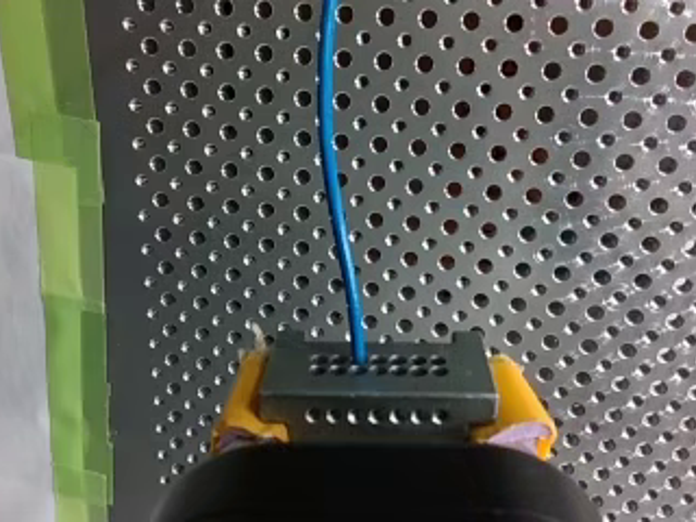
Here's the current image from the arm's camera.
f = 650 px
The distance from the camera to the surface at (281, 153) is 349 mm.
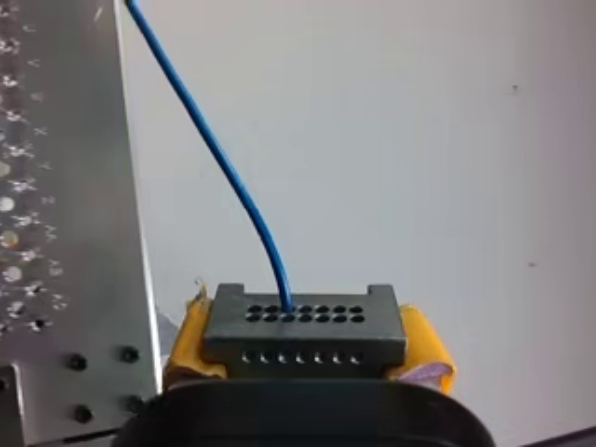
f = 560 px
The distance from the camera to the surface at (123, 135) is 344 mm.
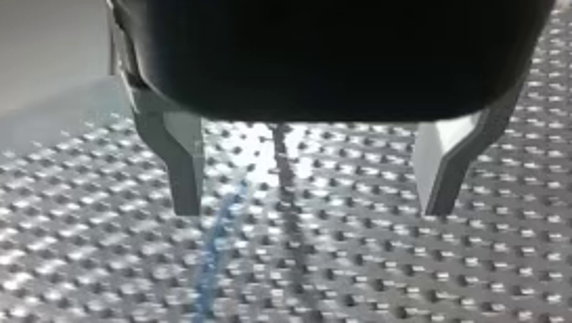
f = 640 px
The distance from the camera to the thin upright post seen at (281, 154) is 432 mm.
